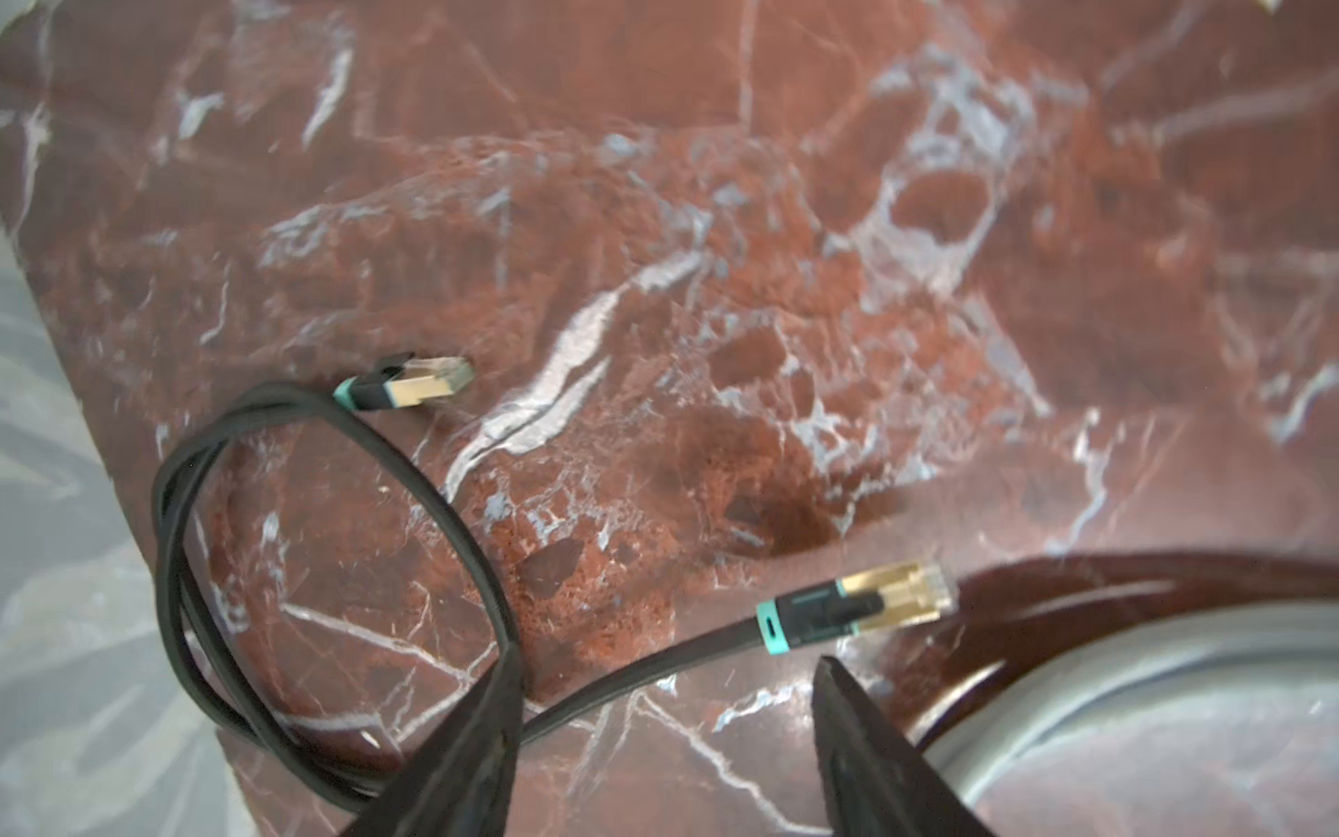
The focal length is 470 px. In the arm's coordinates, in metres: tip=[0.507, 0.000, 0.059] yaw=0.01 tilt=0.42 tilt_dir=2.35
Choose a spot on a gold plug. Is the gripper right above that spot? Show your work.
Gold plug: at (895, 593)
Where the gripper would land: (710, 573)
Offset right in the picture ≈ 0.046 m
Offset up in the picture ≈ 0.012 m (as if seen from straight overhead; perspective puts the point's pixel below the landing spot)
Picture right, in the arm's axes = (cos(yaw), sin(yaw)) = (cos(0.01), sin(0.01)) = (1.000, 0.010)
Picture up, in the arm's axes = (-sin(yaw), cos(yaw)) = (-0.010, 1.000)
Move = offset right × picture right + offset up × picture up = 0.046 × (1.000, 0.010) + 0.012 × (-0.010, 1.000) = (0.046, 0.012) m
Target = tip + move = (0.507, 0.000) + (0.046, 0.012) = (0.553, 0.012) m
Length of the move = √(0.046² + 0.012²) = 0.048 m
Lined up (within 0.02 m)? 0.048 ≥ 0.02, so no
